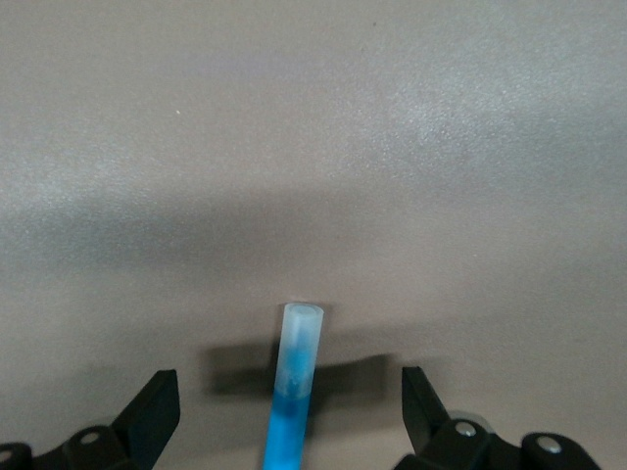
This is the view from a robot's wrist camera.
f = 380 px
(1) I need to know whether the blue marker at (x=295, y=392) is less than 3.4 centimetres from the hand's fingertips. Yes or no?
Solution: Yes
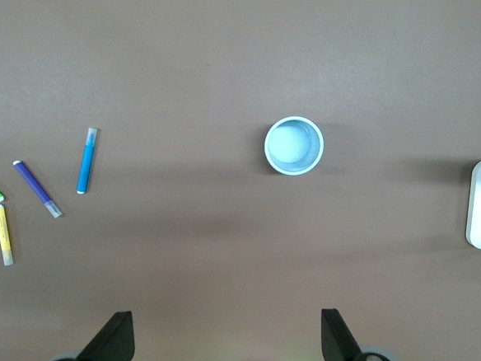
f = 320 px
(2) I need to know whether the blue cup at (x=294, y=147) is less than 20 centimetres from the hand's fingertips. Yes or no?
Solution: No
